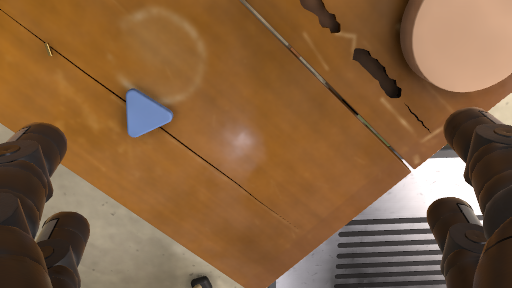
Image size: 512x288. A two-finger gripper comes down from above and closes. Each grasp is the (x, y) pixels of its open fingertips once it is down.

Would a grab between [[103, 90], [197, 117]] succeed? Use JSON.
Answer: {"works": true}

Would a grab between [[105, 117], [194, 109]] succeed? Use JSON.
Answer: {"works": true}

